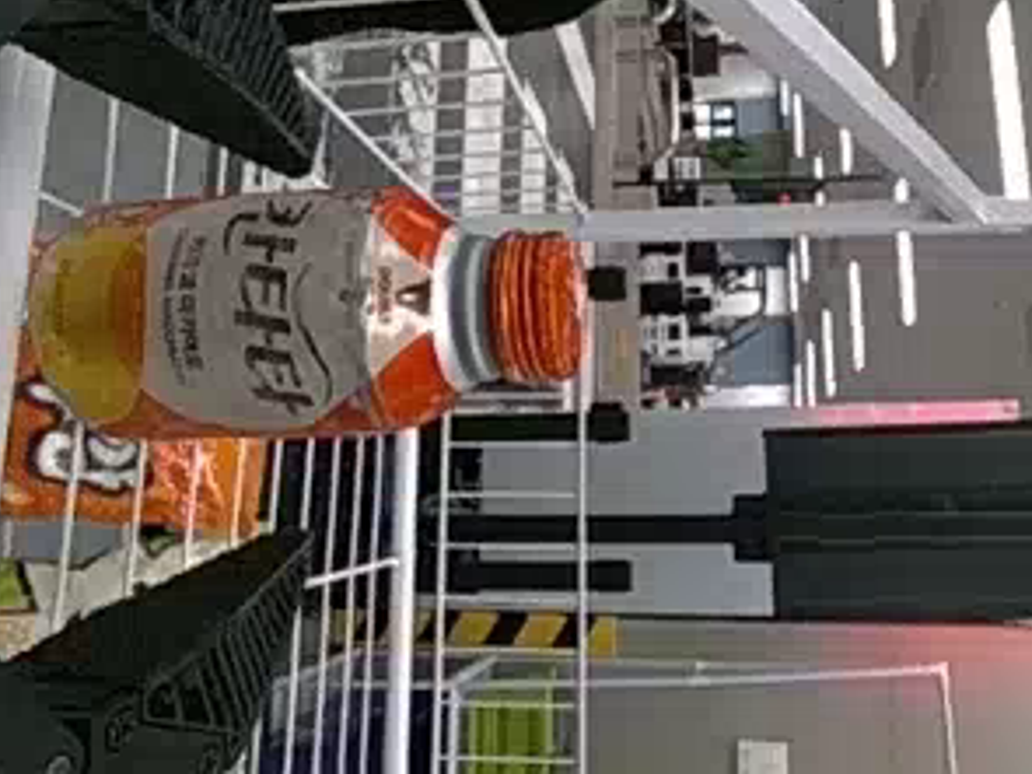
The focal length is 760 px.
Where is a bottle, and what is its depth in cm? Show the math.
Position in the image: (267, 313)
Edge pixels: (29, 321), (578, 307)
Size in the image = √((578 - 29)² + (321 - 307)²) = 549 px
Physical size ≈ 12.9 cm
Distance from the camera = focal length · physical size / size in the image = 760 · 12.9 / 549 = 17.9 cm
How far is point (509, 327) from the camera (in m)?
0.176
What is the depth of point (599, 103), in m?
6.397
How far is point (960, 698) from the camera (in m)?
1.789
